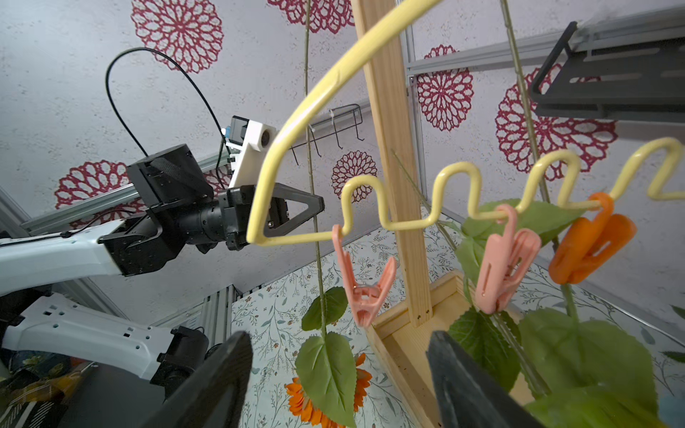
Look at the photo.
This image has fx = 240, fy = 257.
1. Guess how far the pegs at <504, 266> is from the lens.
14.3 cm
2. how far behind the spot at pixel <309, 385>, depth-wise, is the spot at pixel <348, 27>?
37.2 cm
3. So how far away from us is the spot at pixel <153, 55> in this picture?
52.4 cm
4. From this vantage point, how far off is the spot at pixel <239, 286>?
79.8 cm
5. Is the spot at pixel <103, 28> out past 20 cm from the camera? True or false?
True
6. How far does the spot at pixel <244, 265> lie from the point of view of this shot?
78.1 cm
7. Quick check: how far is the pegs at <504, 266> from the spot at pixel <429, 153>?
73.3 cm
